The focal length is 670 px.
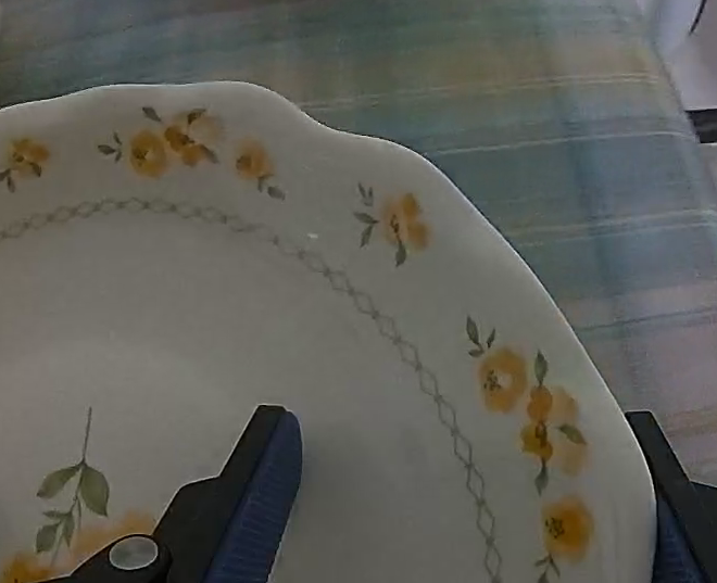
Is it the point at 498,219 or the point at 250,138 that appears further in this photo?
the point at 498,219

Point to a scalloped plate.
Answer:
(263, 336)

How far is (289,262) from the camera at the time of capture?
0.14 meters

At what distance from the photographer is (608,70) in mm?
205

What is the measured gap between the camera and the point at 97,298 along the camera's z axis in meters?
0.14

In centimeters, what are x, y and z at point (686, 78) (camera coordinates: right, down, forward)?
(48.5, -31.8, 87.9)

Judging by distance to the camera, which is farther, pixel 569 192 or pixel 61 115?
pixel 569 192

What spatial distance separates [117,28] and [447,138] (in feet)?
0.47

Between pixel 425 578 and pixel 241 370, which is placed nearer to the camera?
pixel 425 578

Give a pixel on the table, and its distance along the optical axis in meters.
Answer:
(524, 75), 0.207 meters

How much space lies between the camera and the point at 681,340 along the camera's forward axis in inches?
6.45

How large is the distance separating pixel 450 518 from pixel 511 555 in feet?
0.04

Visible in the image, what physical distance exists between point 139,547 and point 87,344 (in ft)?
0.23

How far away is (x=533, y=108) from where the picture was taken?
0.660 ft

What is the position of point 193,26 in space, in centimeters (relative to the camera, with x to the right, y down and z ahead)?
(-6.5, -9.9, 23.5)

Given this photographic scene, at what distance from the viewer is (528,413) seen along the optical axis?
0.339ft

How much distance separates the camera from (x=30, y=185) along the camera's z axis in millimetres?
147

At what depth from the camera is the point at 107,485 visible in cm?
13.1
